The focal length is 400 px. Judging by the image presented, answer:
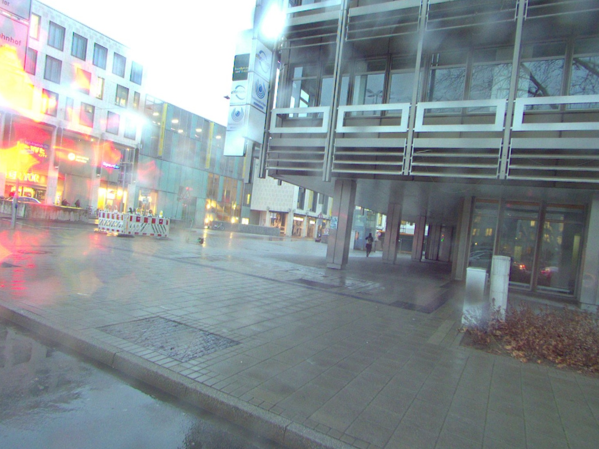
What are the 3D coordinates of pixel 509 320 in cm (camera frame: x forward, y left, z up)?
(663, -344, -152)

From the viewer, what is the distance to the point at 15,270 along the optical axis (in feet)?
25.3

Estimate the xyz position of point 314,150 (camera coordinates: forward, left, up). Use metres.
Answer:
(14.35, -0.55, 2.51)

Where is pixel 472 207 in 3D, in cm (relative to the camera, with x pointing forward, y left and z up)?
(1482, -630, 61)

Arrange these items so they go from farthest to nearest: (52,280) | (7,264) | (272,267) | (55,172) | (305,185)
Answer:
(55,172) > (305,185) > (272,267) > (7,264) > (52,280)

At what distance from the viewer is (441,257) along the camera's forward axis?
34398 mm

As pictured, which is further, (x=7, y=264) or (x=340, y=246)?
(x=340, y=246)

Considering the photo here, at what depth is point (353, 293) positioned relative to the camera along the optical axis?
951 cm

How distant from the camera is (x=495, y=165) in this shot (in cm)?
1080

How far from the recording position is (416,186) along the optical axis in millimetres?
13803

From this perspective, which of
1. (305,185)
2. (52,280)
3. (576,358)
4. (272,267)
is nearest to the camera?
(576,358)

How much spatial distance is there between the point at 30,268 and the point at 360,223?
37264 mm

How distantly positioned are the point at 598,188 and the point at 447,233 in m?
24.2

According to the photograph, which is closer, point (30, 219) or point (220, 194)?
point (30, 219)

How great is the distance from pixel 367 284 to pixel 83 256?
7.86 m

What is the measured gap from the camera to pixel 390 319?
7.12m

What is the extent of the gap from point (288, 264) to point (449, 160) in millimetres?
6191

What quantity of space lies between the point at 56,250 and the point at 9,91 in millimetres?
4130

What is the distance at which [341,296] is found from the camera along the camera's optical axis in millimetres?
8896

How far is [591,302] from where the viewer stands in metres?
10.9

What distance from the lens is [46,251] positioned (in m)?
11.1

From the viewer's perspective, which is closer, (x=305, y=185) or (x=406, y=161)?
(x=406, y=161)

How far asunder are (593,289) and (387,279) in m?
5.43
